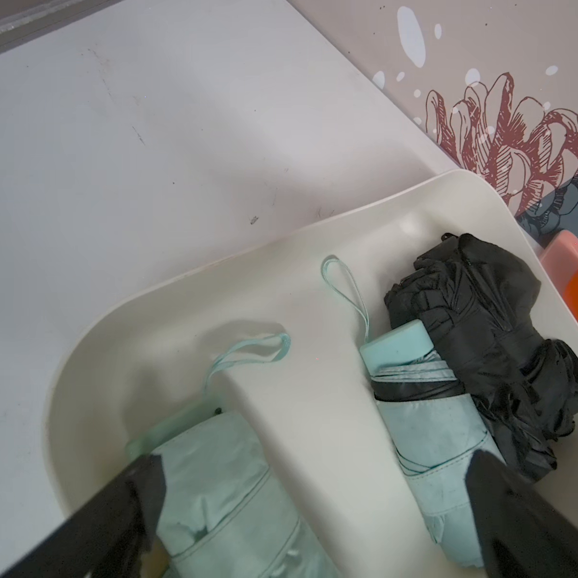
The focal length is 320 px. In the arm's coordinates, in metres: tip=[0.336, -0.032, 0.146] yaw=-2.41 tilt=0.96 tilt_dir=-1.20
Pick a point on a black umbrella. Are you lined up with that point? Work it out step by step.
Black umbrella: pixel (471, 287)
Where the gripper would land, going straight down: (240, 451)
Gap right in the picture ≈ 0.176 m
Gap up in the picture ≈ 0.109 m
Picture right, in the arm's axes = (cos(yaw), sin(yaw)) = (cos(-2.41), sin(-2.41)) = (-0.744, -0.668)
Picture up, in the arm's axes = (-sin(yaw), cos(yaw)) = (0.668, -0.744)
Move = gap right × picture right + gap up × picture up = 0.176 × (-0.744, -0.668) + 0.109 × (0.668, -0.744) = (-0.058, -0.199) m
Target = tip + move = (0.336, -0.032) + (-0.058, -0.199) = (0.278, -0.231) m
Length of the move = √((-0.058)² + (-0.199)²) = 0.207 m
Lined up (within 0.02 m)? 0.207 ≥ 0.02, so no
